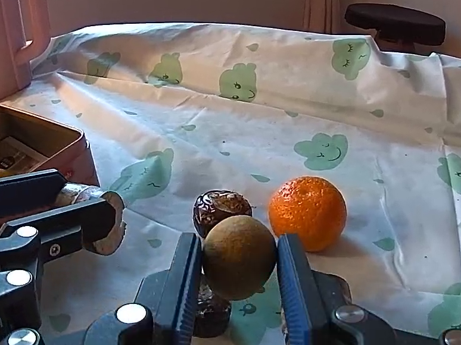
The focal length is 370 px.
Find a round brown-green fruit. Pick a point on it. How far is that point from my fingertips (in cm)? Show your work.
Where the fingertips would meet: pixel (238, 249), depth ≈ 12.9 cm
Round brown-green fruit: pixel (239, 250), depth ≈ 11.3 cm
Ahead = object depth − fingertip depth = 11.3 − 12.9 = -1.6 cm
Right of the fingertips ≈ 0.0 cm
Down from the fingertips ≈ -0.5 cm
Total distance = √(ahead² + right² + down²) = √((-1.6)² + 0.0² + (-0.5)²) = 1.7 cm
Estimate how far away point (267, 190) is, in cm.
25.5
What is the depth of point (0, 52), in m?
0.410
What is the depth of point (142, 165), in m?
0.283
